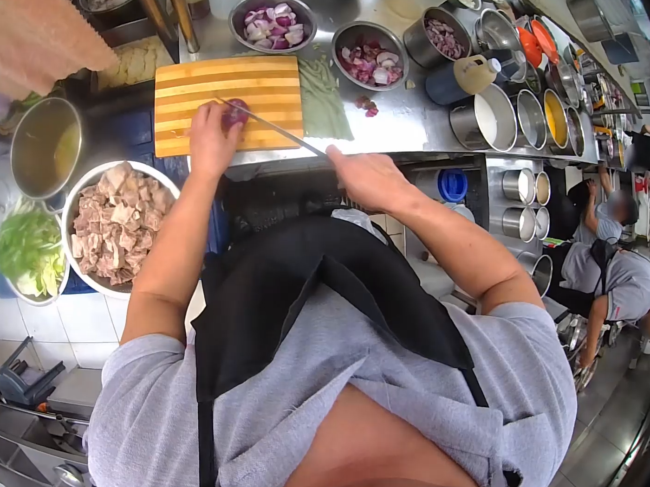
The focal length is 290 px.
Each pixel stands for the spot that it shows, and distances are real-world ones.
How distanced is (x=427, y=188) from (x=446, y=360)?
129.1 cm

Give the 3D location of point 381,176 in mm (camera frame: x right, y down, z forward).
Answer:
(82, -93, 393)

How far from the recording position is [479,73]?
0.462 m

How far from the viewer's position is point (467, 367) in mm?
186

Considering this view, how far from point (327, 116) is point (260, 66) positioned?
17.7 centimetres

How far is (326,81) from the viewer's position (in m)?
0.550

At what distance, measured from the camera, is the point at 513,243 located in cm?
94.1

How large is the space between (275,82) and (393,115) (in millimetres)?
282

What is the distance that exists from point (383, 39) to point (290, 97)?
0.268 m

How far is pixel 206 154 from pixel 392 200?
294mm

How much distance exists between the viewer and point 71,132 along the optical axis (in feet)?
1.787

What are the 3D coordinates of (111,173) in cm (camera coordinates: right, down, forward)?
(-47.5, -16.2, 49.9)

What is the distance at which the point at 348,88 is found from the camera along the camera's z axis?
22.66 inches

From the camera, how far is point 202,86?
0.468 m

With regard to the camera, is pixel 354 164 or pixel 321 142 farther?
pixel 321 142

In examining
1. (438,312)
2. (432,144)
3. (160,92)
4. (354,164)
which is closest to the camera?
(438,312)

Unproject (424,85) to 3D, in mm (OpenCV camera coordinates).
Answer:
(274, -397, 623)

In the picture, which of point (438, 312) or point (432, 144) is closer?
point (438, 312)

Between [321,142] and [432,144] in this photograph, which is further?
[432,144]

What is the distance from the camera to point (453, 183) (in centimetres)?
122.5

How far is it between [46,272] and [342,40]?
104.8 cm

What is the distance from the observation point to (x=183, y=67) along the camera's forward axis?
0.450 meters

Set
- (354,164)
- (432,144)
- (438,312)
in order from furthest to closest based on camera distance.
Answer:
(432,144) → (354,164) → (438,312)
